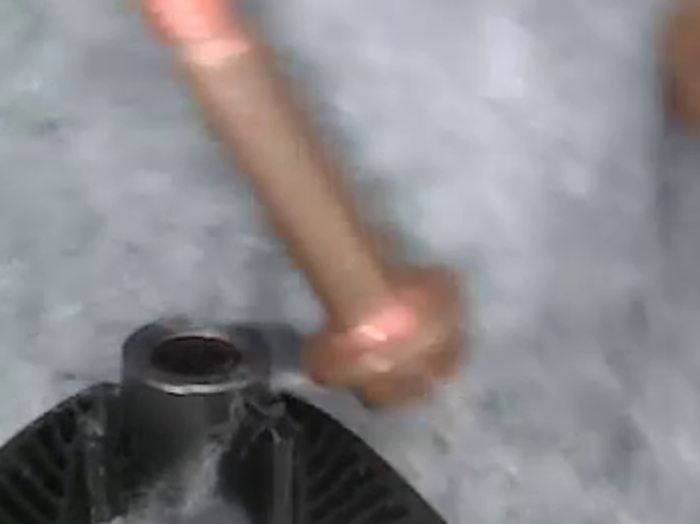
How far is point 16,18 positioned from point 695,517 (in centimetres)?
11.8

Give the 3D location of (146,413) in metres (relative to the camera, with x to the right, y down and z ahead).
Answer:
(-0.025, 0.018, 0.107)

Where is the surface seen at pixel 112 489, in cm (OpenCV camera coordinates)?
(-3.0, 2.9, 11.2)

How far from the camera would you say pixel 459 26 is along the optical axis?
10.8 cm

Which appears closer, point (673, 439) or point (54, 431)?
point (54, 431)

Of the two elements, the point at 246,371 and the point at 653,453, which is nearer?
the point at 246,371

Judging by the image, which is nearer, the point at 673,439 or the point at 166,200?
the point at 166,200

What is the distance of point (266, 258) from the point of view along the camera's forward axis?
117 millimetres

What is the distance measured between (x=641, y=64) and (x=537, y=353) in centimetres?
4.0

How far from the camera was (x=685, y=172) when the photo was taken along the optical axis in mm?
119

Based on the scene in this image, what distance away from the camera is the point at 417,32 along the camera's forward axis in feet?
0.355

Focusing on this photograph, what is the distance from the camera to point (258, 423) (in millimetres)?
111

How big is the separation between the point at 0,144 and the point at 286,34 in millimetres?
37

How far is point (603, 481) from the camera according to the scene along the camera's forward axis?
13.6 cm

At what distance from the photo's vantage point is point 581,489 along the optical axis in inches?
5.36

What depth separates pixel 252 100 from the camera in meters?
0.103

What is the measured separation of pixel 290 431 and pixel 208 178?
34mm

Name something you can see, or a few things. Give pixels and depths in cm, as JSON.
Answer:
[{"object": "black sleeve", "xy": [194, 363], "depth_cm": 11.7}, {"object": "copper bolt", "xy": [236, 108], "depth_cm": 10.3}]
